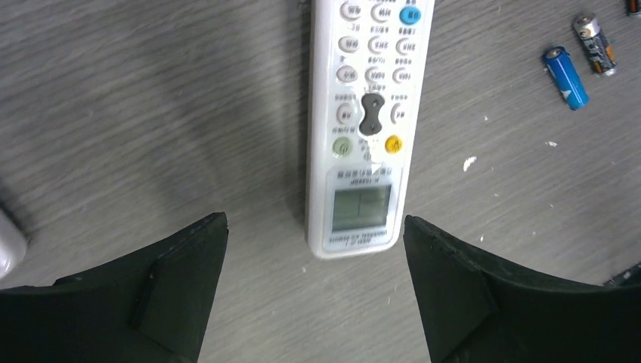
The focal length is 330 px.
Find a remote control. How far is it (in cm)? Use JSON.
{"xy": [370, 34], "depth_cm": 12.7}
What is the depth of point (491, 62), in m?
0.17
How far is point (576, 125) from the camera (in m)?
0.21
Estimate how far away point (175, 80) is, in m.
0.13
